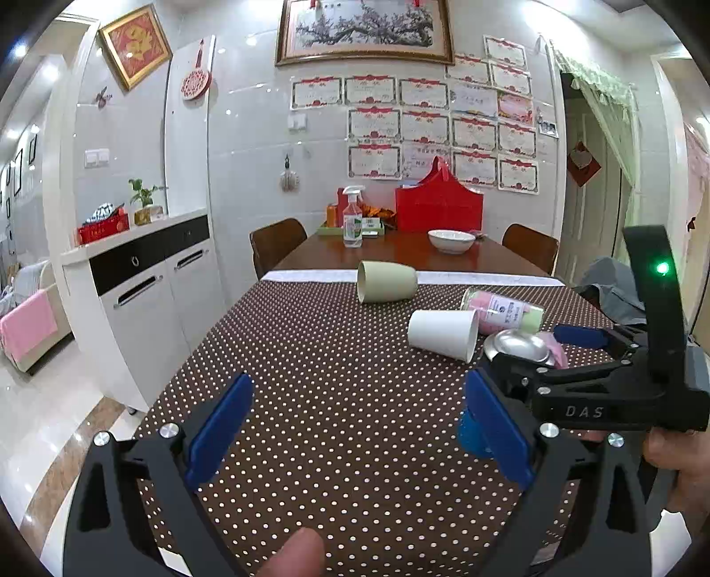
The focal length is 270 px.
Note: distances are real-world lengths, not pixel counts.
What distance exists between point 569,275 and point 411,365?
250.6 cm

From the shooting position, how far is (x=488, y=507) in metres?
0.16

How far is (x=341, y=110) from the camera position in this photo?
3.875 feet

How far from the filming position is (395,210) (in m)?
1.38

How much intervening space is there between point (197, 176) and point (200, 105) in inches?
18.13

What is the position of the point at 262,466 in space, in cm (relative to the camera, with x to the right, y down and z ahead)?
(-8.8, 15.6, 20.6)

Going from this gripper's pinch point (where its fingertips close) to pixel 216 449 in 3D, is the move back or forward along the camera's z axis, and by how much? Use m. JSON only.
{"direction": "back", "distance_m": 0.058}

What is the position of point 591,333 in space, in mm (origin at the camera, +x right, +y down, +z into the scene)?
(208, 32, 175)

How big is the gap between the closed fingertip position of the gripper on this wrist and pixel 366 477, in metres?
0.14

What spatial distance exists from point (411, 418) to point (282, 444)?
0.14m

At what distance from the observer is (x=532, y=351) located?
180 mm

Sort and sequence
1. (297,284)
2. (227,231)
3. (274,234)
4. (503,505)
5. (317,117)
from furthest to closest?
(227,231) → (317,117) → (274,234) → (297,284) → (503,505)

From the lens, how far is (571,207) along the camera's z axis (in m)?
1.81

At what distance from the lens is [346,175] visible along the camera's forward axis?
4.342 feet

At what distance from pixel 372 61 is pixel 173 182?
136.2 cm

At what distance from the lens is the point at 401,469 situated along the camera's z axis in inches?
8.23

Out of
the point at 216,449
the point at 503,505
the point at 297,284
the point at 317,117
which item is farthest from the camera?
the point at 317,117

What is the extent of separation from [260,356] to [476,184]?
4.587 feet

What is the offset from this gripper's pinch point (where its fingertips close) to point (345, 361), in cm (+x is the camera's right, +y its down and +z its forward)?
(-1.6, 5.3, 23.1)

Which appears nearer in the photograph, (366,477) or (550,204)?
(366,477)

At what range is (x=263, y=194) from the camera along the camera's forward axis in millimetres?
1380

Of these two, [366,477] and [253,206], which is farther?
[253,206]

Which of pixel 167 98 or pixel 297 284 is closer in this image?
pixel 297 284

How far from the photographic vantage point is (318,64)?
1.06 meters

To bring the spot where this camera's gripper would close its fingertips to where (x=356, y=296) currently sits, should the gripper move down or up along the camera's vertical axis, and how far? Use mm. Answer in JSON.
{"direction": "up", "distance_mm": 35}

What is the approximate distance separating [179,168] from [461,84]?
170.6 cm

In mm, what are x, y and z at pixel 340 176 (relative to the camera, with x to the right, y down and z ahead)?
(-88, -628, 1329)
